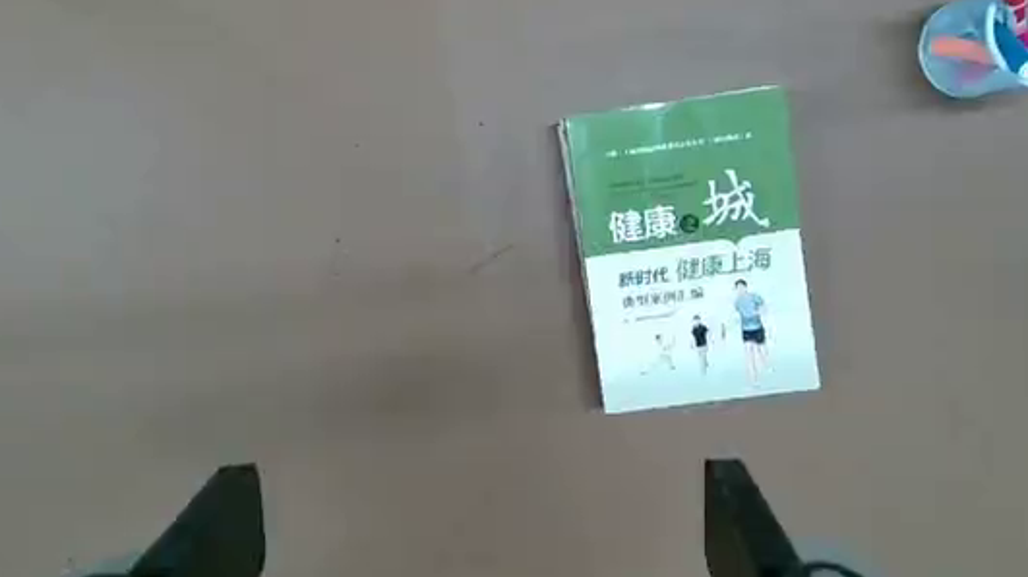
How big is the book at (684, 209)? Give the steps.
Real size ≈ 24.1 cm
Edge pixels: (671, 102), (708, 402)
Size in pixels = √((708 − 671)² + (402 − 102)²) = 302 px
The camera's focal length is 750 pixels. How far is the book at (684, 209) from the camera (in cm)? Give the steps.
Distance from the camera = focal length × real size / size in pixels = 750 × 24.1 / 302 = 59.9 cm
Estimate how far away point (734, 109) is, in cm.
58.7
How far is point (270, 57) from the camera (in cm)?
63.0
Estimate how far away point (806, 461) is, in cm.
64.0
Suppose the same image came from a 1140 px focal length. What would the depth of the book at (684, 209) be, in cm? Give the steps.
Distance from the camera = focal length × real size / size in pixels = 1140 × 24.1 / 302 = 91.0 cm
